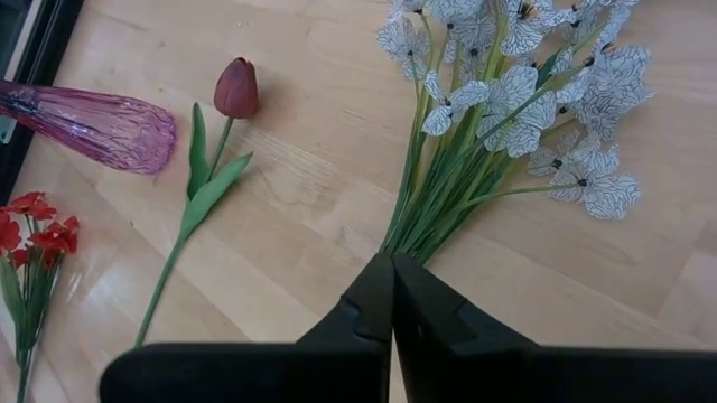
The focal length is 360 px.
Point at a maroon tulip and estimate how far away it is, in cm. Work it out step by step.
Position in the image: (235, 93)
Endpoints: (236, 58), (236, 118)
Span in pixels = 118 − 58 = 60 px
Real span ≈ 4.3 cm
Depth = focal length × real span ÷ span in pixels = 360 × 4.3 ÷ 60 = 25.8 cm
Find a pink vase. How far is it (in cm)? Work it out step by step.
Position in the image: (118, 129)
Endpoints: (81, 152), (91, 92)
Span in pixels = √((91 − 81)² + (152 − 92)²) = 61 px
Real span ≈ 5.0 cm
Depth = focal length × real span ÷ span in pixels = 360 × 5.0 ÷ 61 = 29.5 cm
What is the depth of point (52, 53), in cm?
48.3
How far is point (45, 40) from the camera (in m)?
0.477
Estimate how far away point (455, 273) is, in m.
0.196
